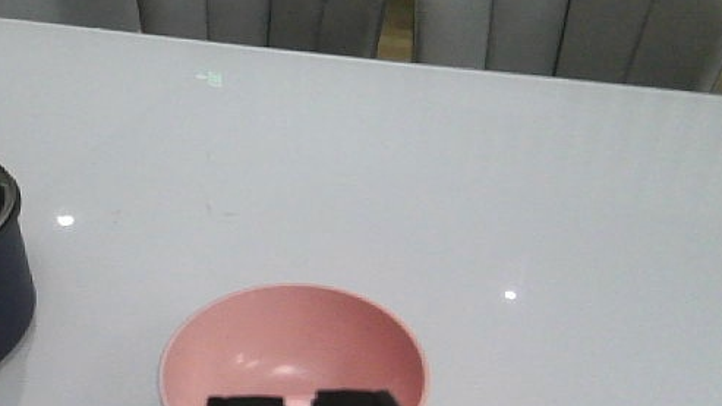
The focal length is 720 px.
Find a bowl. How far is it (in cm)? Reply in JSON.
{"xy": [289, 342], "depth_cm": 40.7}
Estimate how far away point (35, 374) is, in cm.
43.6
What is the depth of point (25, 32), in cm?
98.0
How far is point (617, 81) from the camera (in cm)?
117.8
